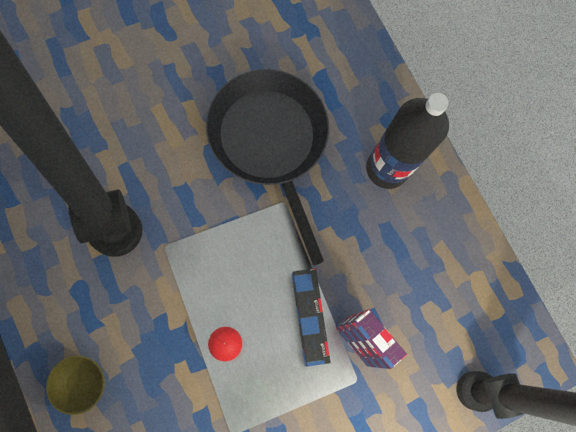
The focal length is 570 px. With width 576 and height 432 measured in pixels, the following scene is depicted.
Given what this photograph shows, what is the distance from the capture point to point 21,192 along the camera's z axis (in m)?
1.081

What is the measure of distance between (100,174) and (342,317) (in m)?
0.539

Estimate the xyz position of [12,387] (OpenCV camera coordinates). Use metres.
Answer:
(-0.547, 0.340, 1.130)

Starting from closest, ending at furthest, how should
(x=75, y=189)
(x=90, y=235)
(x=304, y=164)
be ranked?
(x=75, y=189), (x=90, y=235), (x=304, y=164)

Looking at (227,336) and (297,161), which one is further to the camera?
(297,161)

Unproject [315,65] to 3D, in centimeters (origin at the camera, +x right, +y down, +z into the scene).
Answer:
(5.6, -31.4, 118.8)

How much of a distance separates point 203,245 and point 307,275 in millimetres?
206

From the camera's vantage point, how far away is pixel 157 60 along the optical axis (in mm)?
1165

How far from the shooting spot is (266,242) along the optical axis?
3.577 feet

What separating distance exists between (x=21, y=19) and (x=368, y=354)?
0.955m

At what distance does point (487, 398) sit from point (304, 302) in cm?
34.8

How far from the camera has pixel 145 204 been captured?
1093mm

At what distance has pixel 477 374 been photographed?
3.378ft

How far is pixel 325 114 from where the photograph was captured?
1116 millimetres

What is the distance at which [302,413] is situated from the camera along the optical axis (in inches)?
40.34

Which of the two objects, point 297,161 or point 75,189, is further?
point 297,161

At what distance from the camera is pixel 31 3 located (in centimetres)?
117.4

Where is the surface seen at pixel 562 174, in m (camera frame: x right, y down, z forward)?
(1.005, -0.151, 2.080)

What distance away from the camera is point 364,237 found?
3.641ft

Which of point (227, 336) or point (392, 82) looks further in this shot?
point (392, 82)

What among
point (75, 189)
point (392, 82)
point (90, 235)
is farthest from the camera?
point (392, 82)

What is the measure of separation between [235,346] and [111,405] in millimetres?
245

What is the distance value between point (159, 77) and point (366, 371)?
70.8cm
